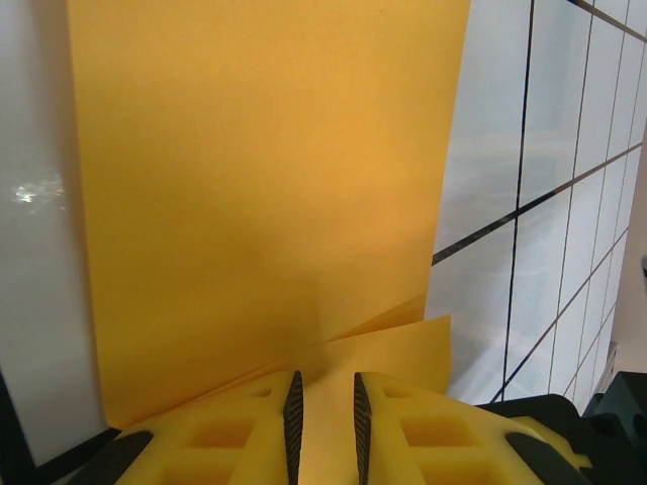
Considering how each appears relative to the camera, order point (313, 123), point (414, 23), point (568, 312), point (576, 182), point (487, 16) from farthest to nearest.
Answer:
1. point (568, 312)
2. point (576, 182)
3. point (487, 16)
4. point (414, 23)
5. point (313, 123)

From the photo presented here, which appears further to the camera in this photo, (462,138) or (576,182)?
(576,182)

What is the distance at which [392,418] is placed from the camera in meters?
0.067

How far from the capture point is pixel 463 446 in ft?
0.205

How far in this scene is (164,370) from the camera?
72 millimetres

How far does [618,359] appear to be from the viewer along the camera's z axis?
61.1 cm

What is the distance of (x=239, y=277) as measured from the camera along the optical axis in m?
0.080

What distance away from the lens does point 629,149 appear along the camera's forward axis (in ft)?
1.305

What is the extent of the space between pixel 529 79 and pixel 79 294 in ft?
0.630

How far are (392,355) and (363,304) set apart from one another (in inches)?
0.94

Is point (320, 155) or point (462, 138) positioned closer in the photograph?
point (320, 155)

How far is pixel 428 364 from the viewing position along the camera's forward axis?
0.452 ft

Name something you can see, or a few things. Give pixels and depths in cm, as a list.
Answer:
- paper [263,182]: 8.0 cm

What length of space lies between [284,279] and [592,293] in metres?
0.395

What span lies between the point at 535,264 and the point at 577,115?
0.320 ft

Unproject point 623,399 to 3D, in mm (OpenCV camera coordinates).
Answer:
(92, 47, 120)

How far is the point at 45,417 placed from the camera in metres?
0.060

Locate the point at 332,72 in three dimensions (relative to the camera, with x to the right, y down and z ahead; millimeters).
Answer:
(2, -39, 89)
